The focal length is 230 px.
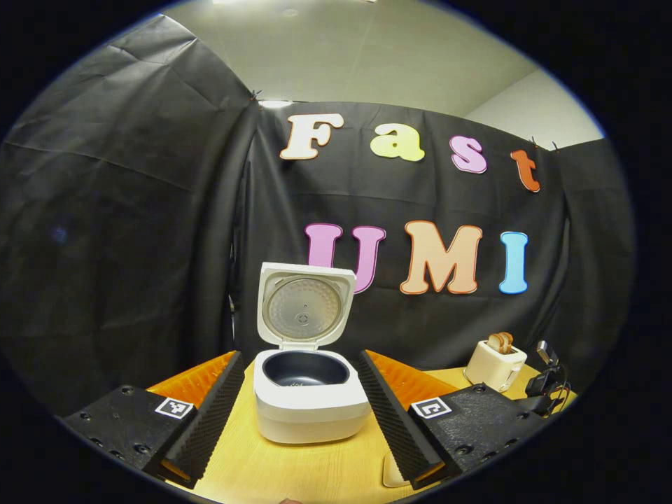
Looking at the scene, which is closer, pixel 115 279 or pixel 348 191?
pixel 115 279

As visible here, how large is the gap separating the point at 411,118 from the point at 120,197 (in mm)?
1136

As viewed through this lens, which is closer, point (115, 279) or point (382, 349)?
point (115, 279)

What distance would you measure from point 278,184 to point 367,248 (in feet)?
1.54

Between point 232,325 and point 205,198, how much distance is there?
58.8cm

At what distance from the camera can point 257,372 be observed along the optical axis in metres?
0.39

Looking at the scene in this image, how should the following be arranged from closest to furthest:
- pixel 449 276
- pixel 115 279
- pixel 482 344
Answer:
pixel 115 279 < pixel 482 344 < pixel 449 276

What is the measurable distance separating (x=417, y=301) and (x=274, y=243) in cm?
60.8

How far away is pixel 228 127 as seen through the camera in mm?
692

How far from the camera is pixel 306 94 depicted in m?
1.00

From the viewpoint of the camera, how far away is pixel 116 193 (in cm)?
26.1

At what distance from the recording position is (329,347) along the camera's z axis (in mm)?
807

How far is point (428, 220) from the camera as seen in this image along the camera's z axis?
0.79 m

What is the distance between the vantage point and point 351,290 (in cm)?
54.1

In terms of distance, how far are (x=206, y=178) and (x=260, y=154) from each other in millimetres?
373

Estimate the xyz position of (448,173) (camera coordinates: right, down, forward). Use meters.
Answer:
(0.473, -0.361, 0.790)

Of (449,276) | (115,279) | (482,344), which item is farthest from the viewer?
(449,276)

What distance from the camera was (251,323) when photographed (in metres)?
0.80

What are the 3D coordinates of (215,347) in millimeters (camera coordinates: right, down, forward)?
(-425, 398, 657)

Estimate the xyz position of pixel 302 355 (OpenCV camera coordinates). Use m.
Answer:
(-0.083, 0.317, 0.542)

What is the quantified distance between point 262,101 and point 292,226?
92.9 cm

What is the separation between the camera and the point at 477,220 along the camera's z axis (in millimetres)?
755
